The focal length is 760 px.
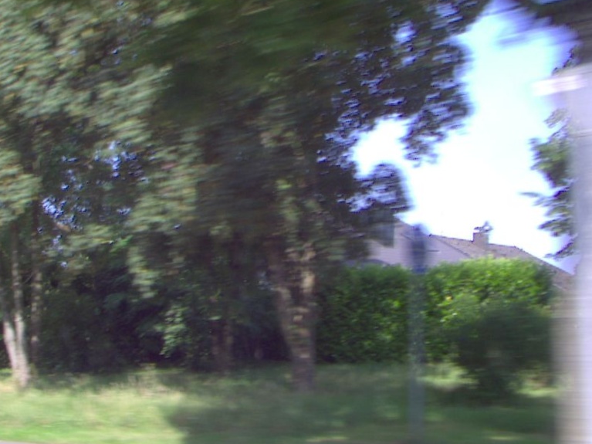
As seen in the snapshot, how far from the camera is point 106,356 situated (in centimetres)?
2301

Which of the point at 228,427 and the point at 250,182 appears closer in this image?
the point at 250,182

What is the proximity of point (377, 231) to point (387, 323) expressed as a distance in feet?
52.9

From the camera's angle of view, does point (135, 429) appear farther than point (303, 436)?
Yes

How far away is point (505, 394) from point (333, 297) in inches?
482

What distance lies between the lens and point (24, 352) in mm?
17295

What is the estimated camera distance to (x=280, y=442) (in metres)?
9.33

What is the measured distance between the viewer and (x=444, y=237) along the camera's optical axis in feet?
172

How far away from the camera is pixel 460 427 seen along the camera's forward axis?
10709mm

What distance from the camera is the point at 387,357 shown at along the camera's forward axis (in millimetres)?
25168

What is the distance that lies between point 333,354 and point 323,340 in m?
0.57

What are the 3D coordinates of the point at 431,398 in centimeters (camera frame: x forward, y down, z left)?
(1408, 311, -243)

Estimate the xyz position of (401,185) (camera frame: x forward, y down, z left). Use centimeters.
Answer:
(999, -41, -129)

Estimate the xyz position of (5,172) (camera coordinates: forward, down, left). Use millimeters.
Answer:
(10429, -697, 4104)

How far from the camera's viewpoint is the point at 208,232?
370 inches

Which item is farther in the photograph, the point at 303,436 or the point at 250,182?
the point at 303,436

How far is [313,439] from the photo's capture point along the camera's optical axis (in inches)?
377

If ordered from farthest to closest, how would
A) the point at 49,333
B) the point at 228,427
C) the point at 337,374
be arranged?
1. the point at 49,333
2. the point at 337,374
3. the point at 228,427

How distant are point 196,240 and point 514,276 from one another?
18651 mm

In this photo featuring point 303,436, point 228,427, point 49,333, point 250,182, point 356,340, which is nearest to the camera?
point 250,182

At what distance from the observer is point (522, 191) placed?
14.9m

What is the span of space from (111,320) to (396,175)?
669 inches

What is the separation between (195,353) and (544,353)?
1233 centimetres
